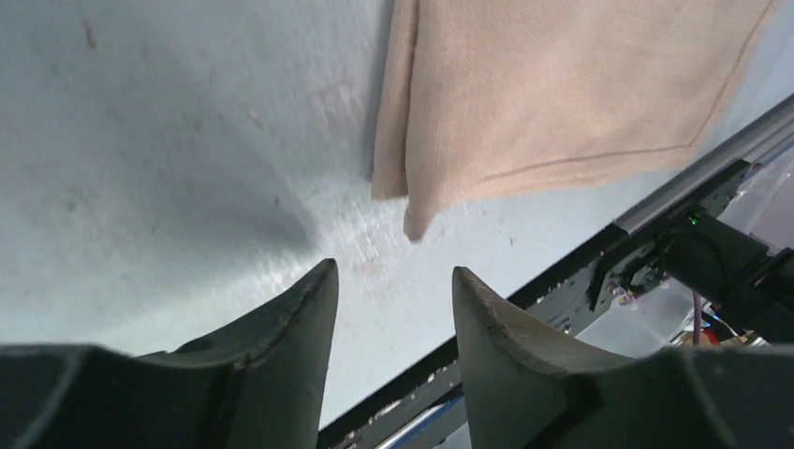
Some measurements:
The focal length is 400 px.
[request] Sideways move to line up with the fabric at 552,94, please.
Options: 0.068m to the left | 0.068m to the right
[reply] 0.068m to the right
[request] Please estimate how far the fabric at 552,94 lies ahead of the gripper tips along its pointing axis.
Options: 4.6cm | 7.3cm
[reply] 7.3cm
